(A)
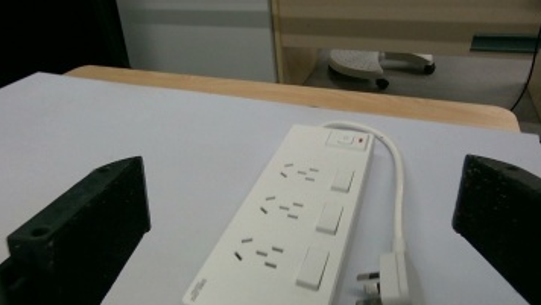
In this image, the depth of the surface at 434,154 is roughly 13.1 inches.
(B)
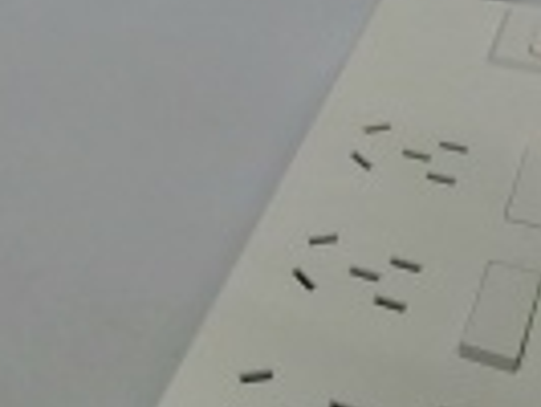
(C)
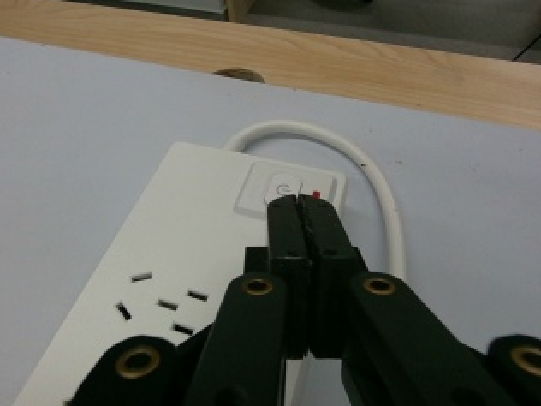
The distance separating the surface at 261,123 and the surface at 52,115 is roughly 5.4 inches.
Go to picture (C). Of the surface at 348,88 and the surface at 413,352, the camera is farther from the surface at 348,88.
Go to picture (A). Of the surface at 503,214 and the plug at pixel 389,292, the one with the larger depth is the plug at pixel 389,292.
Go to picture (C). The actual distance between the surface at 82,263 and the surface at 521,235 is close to 8.0 inches.
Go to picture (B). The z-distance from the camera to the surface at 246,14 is 13.7 inches.
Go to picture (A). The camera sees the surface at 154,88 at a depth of 20.8 inches.
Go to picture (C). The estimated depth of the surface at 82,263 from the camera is 6.8 inches.
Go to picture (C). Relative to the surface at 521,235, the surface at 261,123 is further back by 1.5 inches.
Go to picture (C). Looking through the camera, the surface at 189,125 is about 8.8 inches away.
